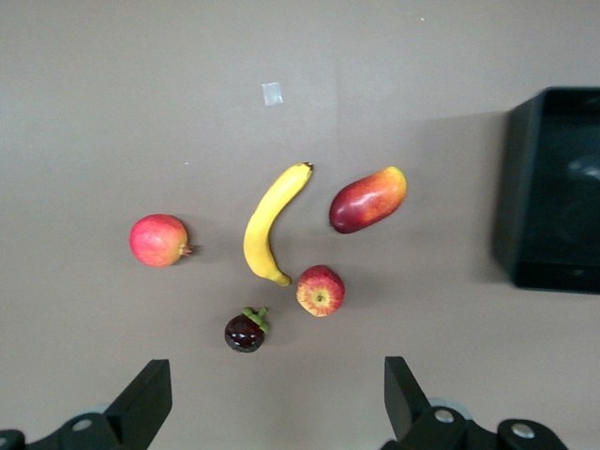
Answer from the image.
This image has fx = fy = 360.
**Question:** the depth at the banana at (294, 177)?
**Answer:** That's 507 millimeters.

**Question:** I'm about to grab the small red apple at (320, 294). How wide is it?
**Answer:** roughly 71 millimeters

